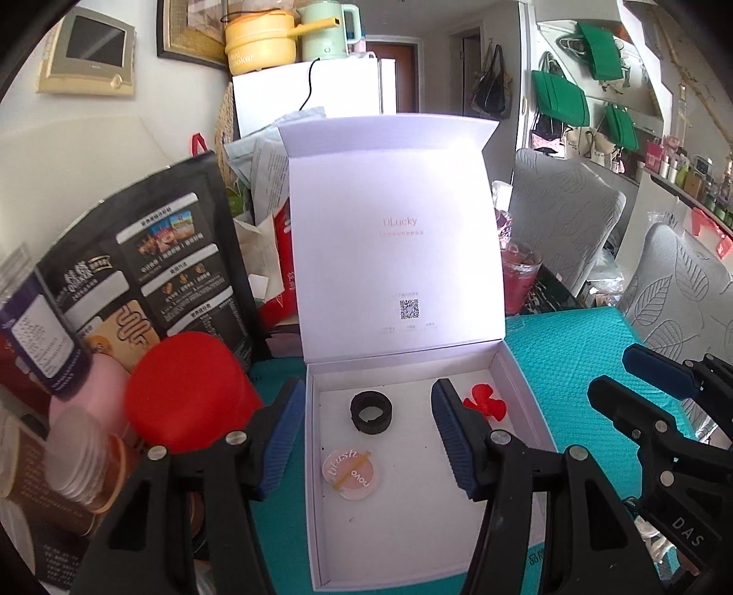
* **3D dist the point at (157, 215) to the point at (327, 488):** 0.296 m
* **sensor-to-point at (144, 302) distance:** 0.196 m
* **depth at the point at (157, 215):** 0.187 m
* **distance between the point at (490, 462) and the point at (352, 440):** 0.225 m
* **depth of the point at (352, 440):** 0.267 m
* **depth order the point at (327, 488) vs the point at (490, 462) - farther:** the point at (327, 488)
* **the point at (412, 371) observed depth:** 0.302 m
